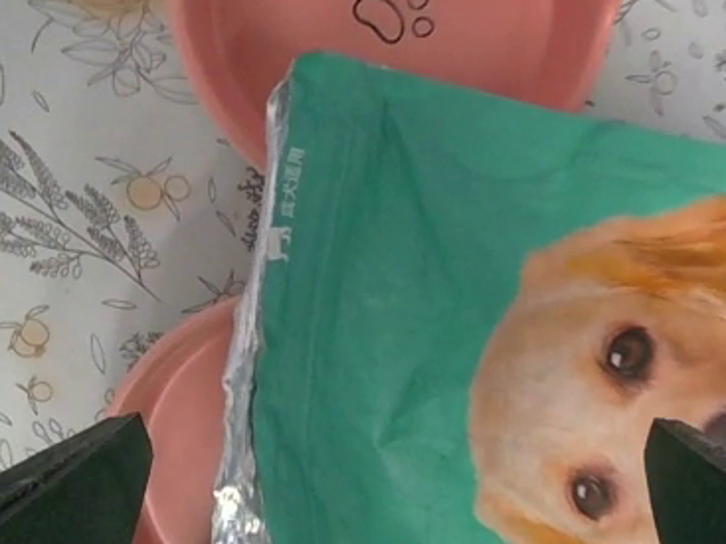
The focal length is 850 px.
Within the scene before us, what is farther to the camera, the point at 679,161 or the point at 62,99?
the point at 62,99

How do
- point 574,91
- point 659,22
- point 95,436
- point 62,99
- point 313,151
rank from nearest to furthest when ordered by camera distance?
point 95,436 < point 313,151 < point 574,91 < point 62,99 < point 659,22

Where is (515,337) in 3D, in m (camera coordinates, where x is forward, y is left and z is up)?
(0.200, -0.036, -0.016)

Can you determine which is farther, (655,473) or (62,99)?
(62,99)

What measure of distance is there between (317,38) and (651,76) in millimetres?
125

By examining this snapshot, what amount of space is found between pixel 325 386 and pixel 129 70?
0.141m

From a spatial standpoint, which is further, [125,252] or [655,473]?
[125,252]

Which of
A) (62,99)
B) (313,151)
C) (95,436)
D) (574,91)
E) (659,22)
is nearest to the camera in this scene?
(95,436)

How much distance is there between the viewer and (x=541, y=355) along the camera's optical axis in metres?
0.198

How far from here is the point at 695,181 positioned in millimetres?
195

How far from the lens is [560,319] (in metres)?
0.197

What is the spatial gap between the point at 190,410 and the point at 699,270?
16.0 cm

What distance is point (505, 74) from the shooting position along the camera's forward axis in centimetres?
27.4

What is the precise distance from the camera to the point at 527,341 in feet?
0.653

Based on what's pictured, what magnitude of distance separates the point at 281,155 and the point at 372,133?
0.93 inches

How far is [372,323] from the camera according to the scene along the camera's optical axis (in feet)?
0.682

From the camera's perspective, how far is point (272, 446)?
0.192 meters

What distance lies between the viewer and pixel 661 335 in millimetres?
194

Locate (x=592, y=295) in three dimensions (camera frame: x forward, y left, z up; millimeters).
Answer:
(196, -54, -6)

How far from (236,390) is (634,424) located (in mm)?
93

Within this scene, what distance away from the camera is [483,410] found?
20.6 cm

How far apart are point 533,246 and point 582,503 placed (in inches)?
2.55

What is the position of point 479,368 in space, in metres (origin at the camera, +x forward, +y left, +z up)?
(0.204, -0.028, -0.024)
